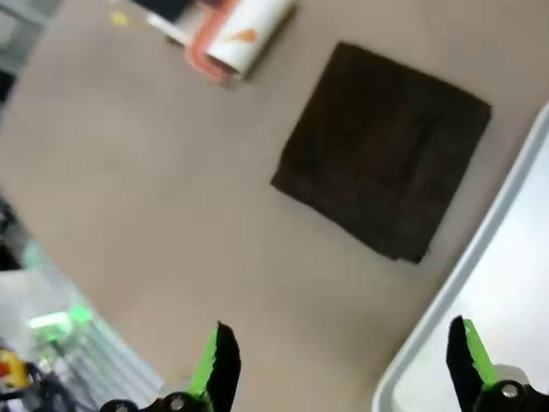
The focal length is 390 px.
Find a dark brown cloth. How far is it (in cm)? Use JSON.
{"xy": [383, 148], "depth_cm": 34.5}
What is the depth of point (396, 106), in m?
0.348
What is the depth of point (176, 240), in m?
0.402
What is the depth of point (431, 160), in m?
0.333
